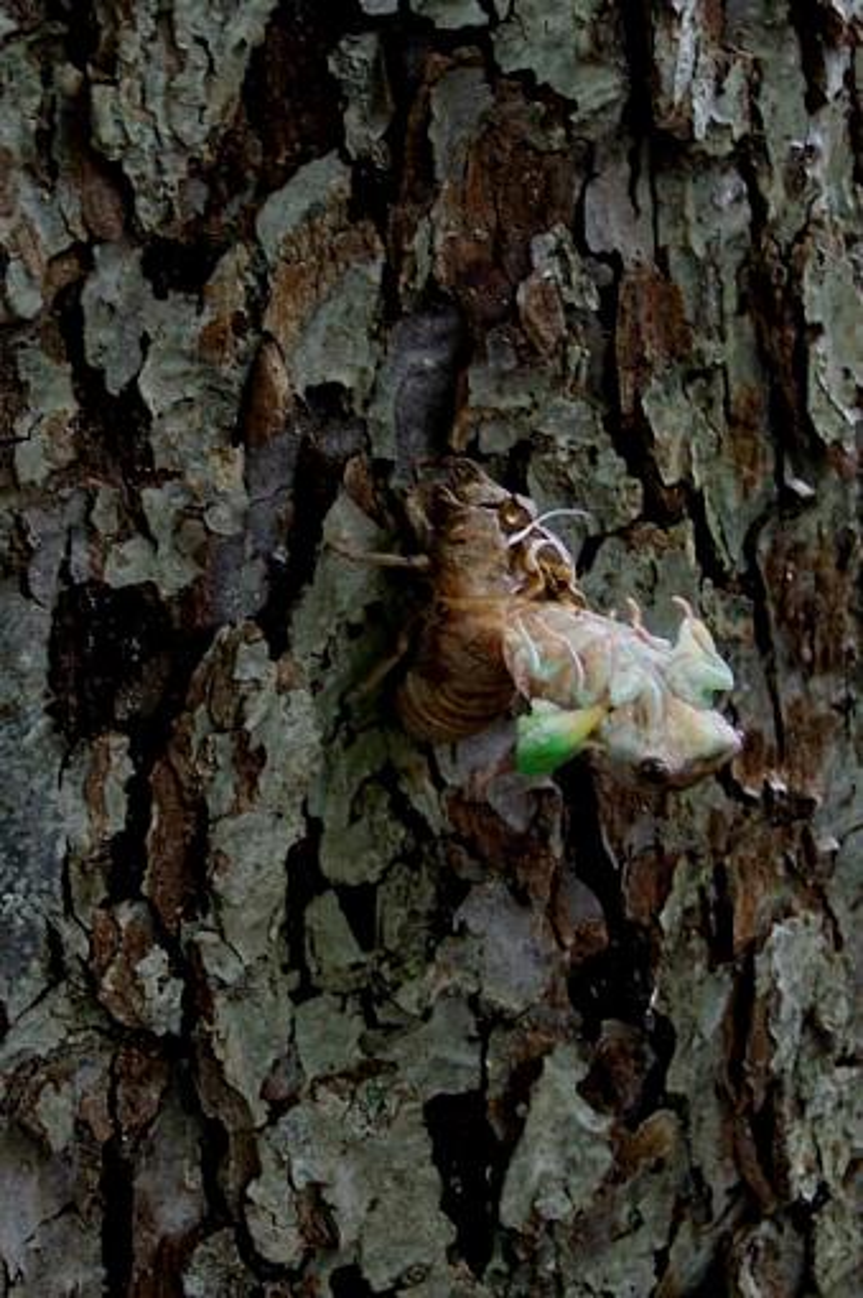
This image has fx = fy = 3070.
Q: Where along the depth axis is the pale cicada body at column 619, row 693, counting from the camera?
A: 12.6 inches
